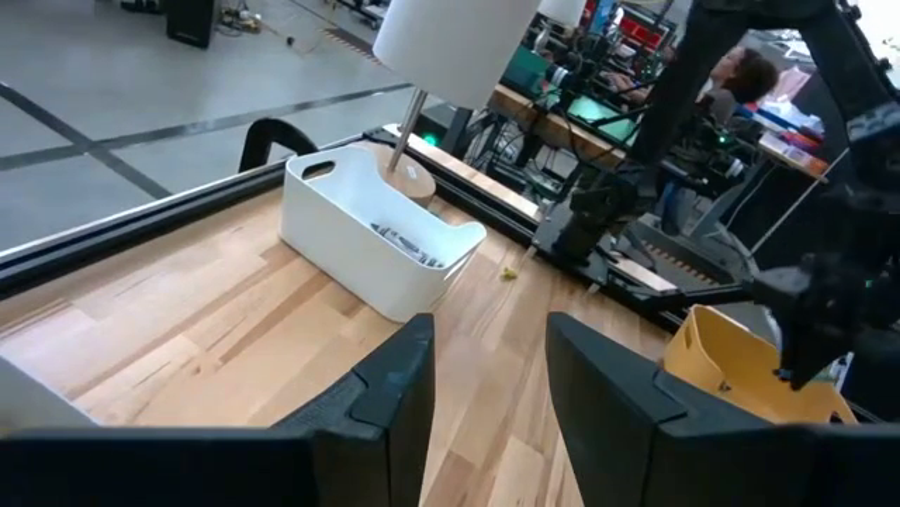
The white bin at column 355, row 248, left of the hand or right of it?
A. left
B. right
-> A
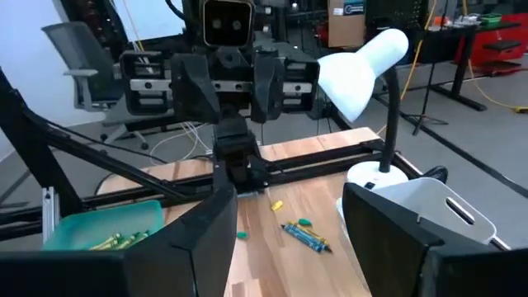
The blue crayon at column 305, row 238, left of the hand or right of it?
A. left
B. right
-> B
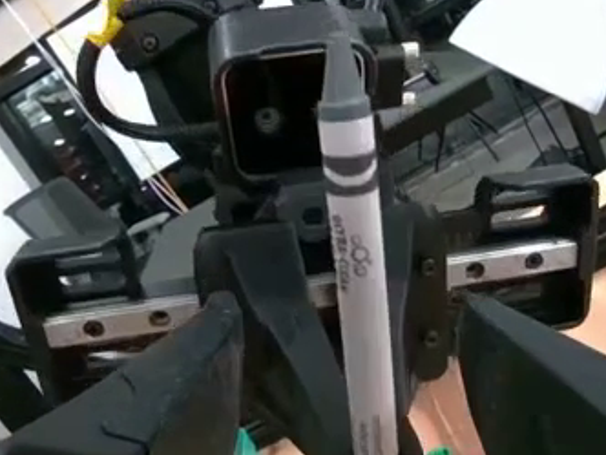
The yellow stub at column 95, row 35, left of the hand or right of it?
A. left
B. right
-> A
